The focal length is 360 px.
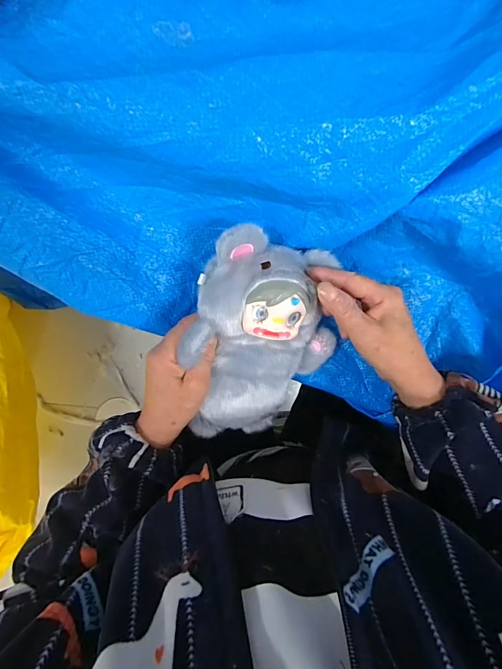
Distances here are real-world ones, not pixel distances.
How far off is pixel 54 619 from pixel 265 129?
1.112 ft

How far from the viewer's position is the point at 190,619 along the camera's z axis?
0.674 feet

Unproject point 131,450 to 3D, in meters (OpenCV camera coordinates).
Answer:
(-0.103, 0.100, 0.310)

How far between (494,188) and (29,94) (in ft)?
1.108

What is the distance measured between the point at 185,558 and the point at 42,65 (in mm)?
341

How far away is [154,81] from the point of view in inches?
9.32

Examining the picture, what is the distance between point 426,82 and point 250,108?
0.426 feet

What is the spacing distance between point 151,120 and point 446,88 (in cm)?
20.8

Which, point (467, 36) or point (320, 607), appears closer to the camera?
point (320, 607)

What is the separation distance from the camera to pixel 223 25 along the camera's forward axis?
10.18 inches

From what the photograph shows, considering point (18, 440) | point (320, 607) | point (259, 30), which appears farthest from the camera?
point (18, 440)

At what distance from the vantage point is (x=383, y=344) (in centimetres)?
29.3

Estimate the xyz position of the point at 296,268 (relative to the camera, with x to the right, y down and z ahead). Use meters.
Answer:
(0.040, -0.058, 0.313)

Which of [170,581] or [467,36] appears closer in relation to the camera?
[170,581]

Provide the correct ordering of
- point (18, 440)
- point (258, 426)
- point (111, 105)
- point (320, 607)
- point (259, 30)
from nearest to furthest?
point (320, 607) < point (111, 105) < point (259, 30) < point (258, 426) < point (18, 440)

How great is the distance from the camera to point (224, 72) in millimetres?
240

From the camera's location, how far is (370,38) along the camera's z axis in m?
0.266

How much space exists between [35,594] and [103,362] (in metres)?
0.532

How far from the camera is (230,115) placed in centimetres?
24.3

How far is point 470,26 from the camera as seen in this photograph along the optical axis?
268 mm

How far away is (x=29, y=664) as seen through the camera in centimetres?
19.5

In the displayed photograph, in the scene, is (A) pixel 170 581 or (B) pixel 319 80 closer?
(A) pixel 170 581

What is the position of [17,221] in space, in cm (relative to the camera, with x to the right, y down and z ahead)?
(-18.2, -8.9, 27.9)
